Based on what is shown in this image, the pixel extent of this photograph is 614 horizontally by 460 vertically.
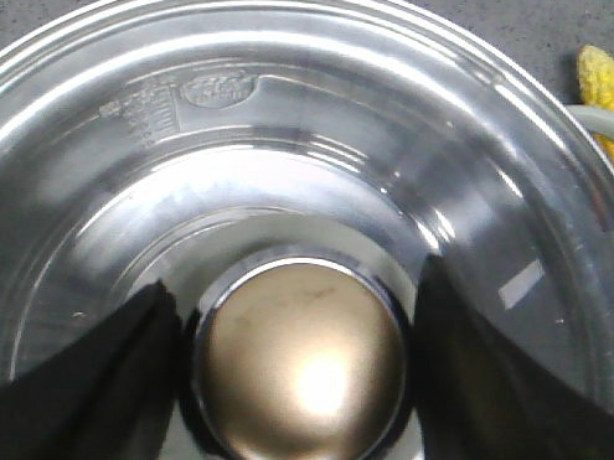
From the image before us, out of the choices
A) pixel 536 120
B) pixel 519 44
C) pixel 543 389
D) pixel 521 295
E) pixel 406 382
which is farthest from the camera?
pixel 519 44

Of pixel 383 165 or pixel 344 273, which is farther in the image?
pixel 383 165

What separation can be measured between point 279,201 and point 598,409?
19.1 cm

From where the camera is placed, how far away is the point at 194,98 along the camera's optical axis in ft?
0.72

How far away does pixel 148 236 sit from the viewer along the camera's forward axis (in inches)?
10.00

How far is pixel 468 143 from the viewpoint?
21.1cm

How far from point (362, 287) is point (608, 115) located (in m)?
0.15

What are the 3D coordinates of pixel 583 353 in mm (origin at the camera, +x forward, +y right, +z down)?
(199, 88, 39)

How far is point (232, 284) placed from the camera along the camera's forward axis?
11.4 centimetres

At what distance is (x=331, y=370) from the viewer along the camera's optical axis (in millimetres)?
111

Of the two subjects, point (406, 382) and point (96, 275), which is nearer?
point (406, 382)

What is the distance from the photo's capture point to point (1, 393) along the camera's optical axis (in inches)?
3.02

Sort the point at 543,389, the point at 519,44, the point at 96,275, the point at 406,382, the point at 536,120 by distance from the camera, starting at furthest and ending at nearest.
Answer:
the point at 519,44
the point at 96,275
the point at 536,120
the point at 406,382
the point at 543,389

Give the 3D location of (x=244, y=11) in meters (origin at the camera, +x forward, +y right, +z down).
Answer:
(0.195, -0.020, -0.071)

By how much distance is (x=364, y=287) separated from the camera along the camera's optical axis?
0.12 metres

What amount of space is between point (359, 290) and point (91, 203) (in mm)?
146

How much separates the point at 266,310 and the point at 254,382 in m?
0.01

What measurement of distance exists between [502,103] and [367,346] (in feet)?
0.39

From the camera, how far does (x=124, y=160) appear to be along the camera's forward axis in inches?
9.00

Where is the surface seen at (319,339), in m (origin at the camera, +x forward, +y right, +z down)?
(0.112, 0.002, 0.020)

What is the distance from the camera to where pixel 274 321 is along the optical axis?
0.369 feet

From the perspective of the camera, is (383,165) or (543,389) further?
(383,165)
